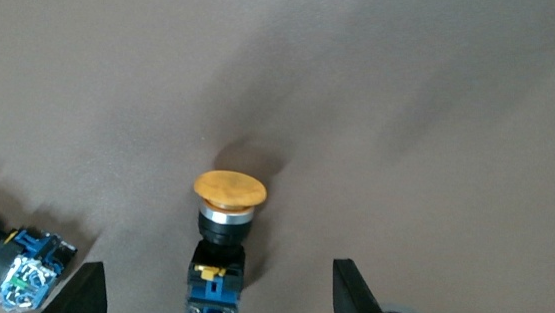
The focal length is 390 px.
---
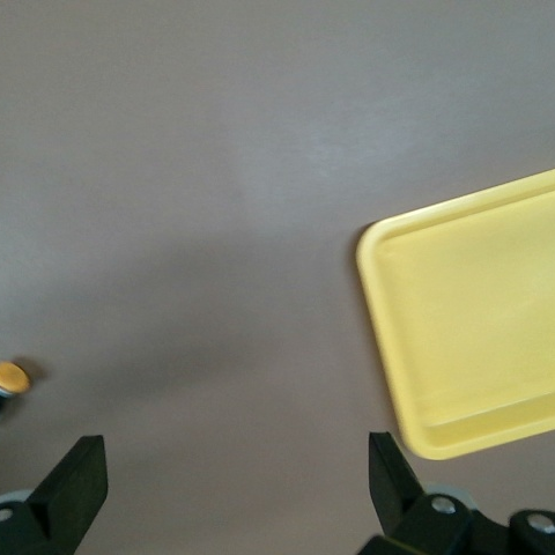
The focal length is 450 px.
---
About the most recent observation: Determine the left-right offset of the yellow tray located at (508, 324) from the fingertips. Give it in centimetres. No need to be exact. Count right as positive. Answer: 27
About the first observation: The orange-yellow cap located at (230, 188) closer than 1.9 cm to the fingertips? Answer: Nope.
